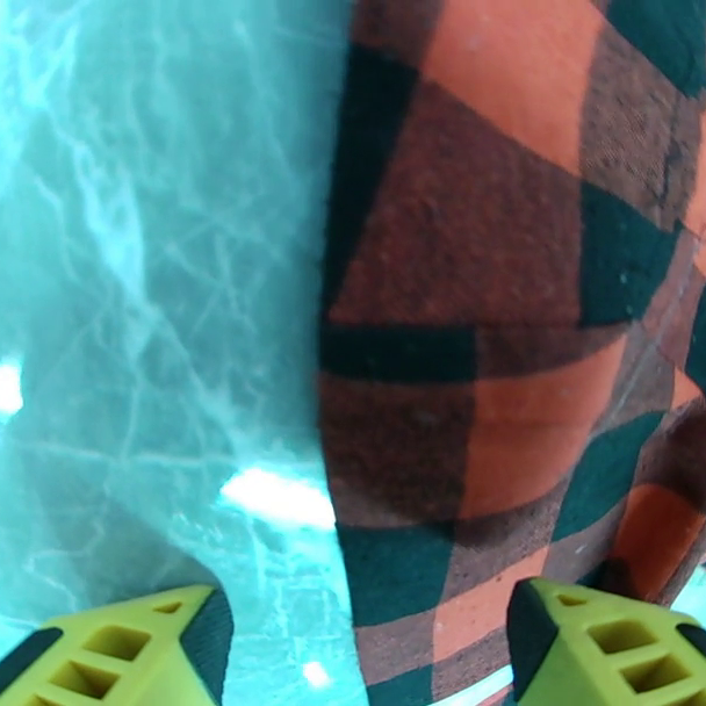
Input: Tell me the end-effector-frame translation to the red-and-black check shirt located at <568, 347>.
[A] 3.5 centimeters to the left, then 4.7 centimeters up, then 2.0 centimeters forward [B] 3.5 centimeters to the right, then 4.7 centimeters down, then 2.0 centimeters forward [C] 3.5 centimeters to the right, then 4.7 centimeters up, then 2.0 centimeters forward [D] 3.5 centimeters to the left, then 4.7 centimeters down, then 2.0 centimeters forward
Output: C
